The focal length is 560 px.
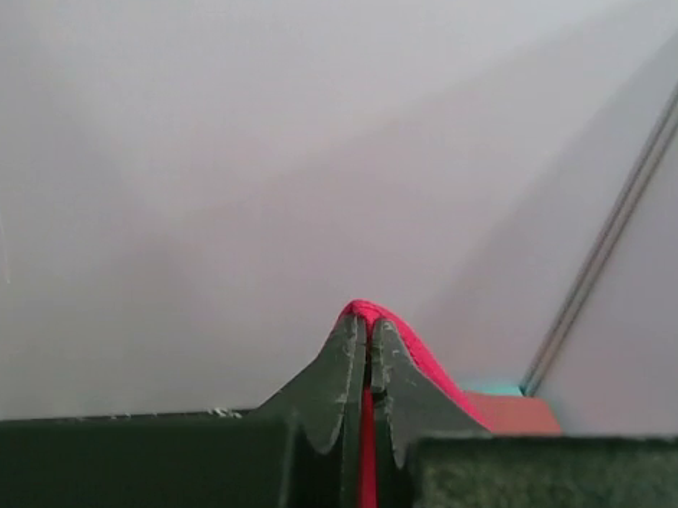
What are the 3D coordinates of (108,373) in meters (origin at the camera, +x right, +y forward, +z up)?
(-0.330, 0.826, -0.172)

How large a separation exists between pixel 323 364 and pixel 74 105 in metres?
0.624

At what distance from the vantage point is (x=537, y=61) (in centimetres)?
80.6

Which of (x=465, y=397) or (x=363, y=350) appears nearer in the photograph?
(x=363, y=350)

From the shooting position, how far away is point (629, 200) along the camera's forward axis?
100.3 centimetres

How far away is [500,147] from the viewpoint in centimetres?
86.2

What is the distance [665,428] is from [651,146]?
1.625 ft

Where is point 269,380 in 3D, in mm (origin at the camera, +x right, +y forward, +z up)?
(-114, 942, -211)

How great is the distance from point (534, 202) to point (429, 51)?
0.348m

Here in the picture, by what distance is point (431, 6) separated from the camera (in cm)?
71.1

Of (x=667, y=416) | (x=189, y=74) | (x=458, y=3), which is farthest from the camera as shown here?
(x=667, y=416)

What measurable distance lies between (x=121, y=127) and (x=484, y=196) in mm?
543

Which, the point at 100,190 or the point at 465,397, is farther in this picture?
the point at 465,397

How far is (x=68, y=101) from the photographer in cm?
62.5

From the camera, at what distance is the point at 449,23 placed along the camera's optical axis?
28.76 inches

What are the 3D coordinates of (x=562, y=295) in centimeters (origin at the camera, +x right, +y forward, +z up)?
(44.9, 110.0, -8.4)

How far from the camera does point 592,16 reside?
0.799 m

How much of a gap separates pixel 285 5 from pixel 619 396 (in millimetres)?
875

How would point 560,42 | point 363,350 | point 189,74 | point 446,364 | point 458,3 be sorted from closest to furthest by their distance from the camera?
point 363,350 < point 189,74 < point 458,3 < point 560,42 < point 446,364

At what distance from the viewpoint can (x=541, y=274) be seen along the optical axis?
3.432 feet

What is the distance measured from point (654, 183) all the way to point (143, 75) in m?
0.863

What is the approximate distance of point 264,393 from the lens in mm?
953
